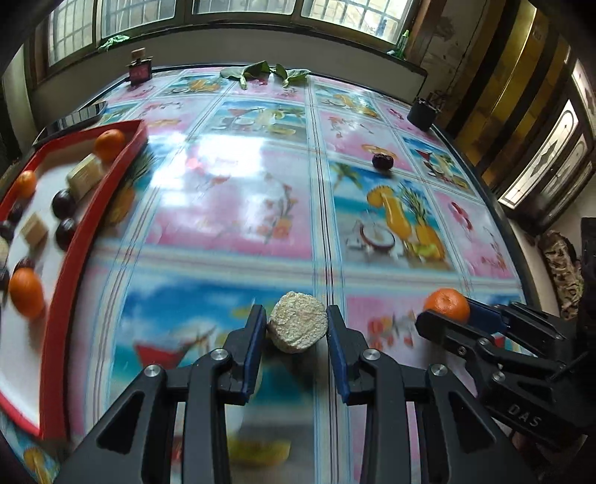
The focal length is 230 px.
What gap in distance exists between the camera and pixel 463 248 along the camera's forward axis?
0.204 meters

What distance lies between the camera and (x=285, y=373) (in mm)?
117

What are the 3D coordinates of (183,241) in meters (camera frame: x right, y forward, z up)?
(-0.078, 0.148, 0.008)

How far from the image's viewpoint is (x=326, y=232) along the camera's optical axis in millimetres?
176

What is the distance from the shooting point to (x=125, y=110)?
24.4 cm

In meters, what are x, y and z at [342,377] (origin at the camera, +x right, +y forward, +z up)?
(0.016, 0.070, -0.043)

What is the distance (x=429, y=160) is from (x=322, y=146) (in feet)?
0.628

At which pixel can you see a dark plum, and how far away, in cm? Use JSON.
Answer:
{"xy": [383, 161], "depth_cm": 23.4}

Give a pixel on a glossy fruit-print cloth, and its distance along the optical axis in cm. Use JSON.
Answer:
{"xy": [231, 209], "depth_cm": 17.0}

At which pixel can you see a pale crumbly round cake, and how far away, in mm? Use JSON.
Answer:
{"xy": [298, 326], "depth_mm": 105}

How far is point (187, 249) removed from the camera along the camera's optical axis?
14.5 centimetres

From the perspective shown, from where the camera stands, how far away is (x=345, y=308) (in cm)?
14.5

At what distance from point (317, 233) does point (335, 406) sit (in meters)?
0.122

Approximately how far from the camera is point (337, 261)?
163 mm

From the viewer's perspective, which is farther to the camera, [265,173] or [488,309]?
[265,173]

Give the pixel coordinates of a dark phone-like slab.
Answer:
(80, 115)

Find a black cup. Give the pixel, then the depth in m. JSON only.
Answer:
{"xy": [423, 112], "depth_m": 0.357}

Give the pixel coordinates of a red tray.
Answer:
(93,209)

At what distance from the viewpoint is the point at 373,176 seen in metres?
0.233

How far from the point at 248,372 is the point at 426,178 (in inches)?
12.01

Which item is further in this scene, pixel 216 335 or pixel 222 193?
pixel 222 193

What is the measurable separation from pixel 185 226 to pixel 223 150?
0.099m

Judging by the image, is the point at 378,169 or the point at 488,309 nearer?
the point at 488,309
